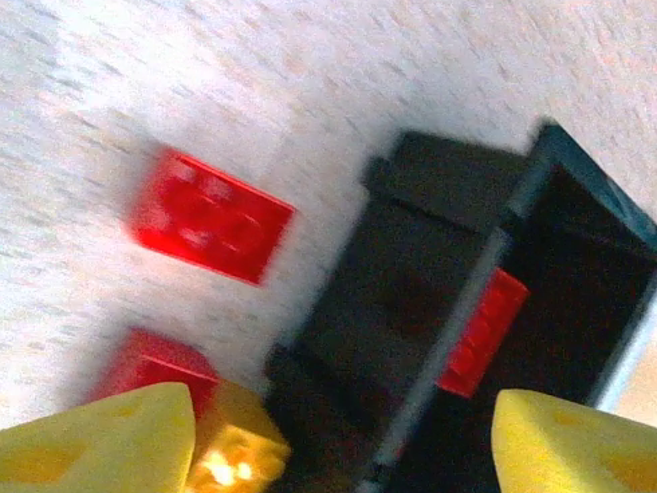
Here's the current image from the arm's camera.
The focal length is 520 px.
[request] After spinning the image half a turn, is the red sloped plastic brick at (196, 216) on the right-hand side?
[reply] yes
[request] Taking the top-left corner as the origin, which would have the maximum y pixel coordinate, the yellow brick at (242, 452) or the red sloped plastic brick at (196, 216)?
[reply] the yellow brick
